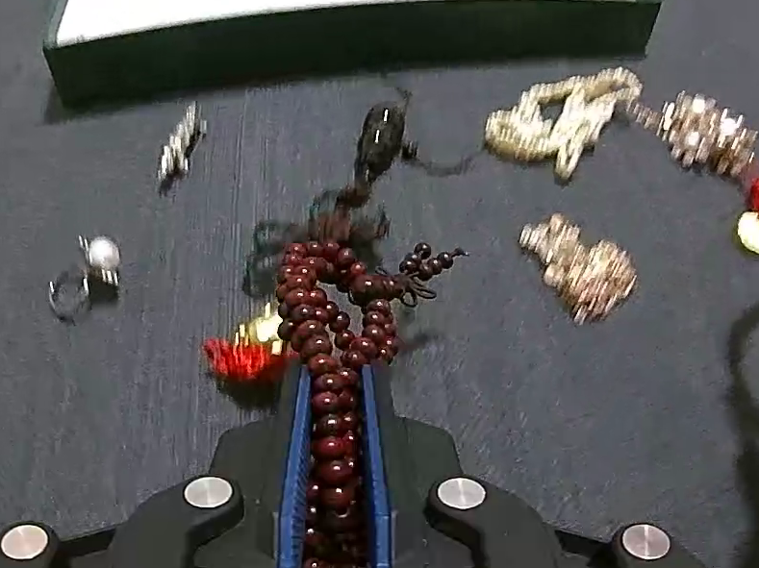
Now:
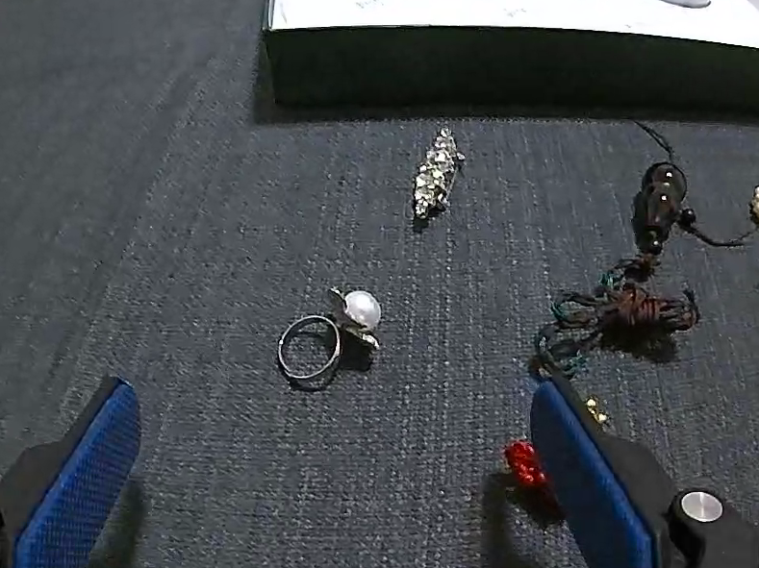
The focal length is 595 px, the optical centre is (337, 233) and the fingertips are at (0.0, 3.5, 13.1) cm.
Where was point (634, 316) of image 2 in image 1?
[328, 237]
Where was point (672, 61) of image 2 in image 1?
[420, 19]
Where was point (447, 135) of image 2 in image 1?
[192, 112]
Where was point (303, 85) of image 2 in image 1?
[81, 86]
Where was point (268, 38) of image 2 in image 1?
[47, 53]
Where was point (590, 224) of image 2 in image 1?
[314, 167]
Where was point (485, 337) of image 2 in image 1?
[209, 266]
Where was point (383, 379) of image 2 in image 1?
[126, 306]
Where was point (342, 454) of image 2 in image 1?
[93, 366]
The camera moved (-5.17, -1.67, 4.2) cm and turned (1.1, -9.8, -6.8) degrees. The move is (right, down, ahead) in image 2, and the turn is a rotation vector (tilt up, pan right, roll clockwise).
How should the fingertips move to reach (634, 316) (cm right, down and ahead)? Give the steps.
Same point in image 1: (328, 237)
Lens distortion: too large to triangulate
Depth by eye: about 14.9 cm
Right of the camera: about 8.2 cm
Down from the camera: about 2.3 cm
From the fingertips = (right, down, depth) - fingertips = (8.2, 2.3, 14.9) - (0.0, 3.5, 13.1) = (8.2, -1.2, 1.8) cm
Is that point where the fingertips would close? no
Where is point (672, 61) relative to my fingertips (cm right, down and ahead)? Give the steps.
Same point in image 1: (420, 19)
Lens distortion: too large to triangulate
Depth by eye: about 21.2 cm
Right of the camera: about 14.0 cm
Down from the camera: about -7.2 cm
From the fingertips = (right, down, depth) - fingertips = (14.0, -7.2, 21.2) - (0.0, 3.5, 13.1) = (14.0, -10.7, 8.1) cm
Is that point where the fingertips would close? no
